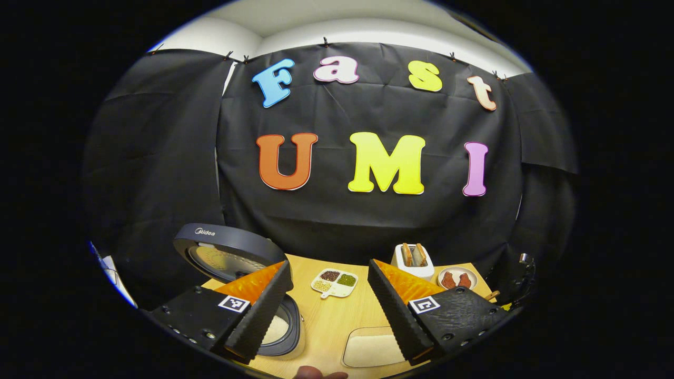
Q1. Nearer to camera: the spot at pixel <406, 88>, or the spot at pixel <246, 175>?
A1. The spot at pixel <406, 88>

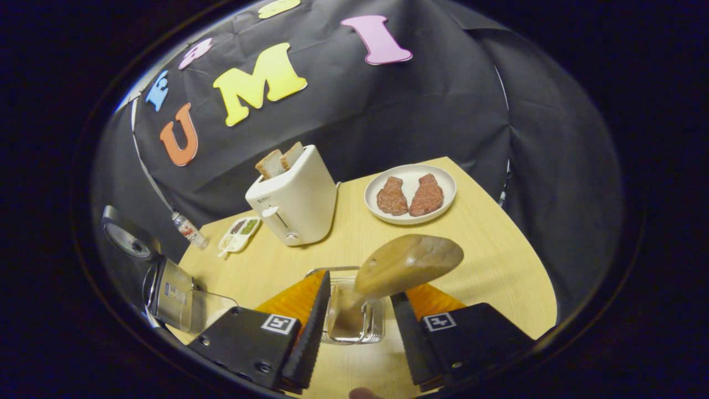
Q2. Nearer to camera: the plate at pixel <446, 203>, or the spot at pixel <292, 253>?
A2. The plate at pixel <446, 203>

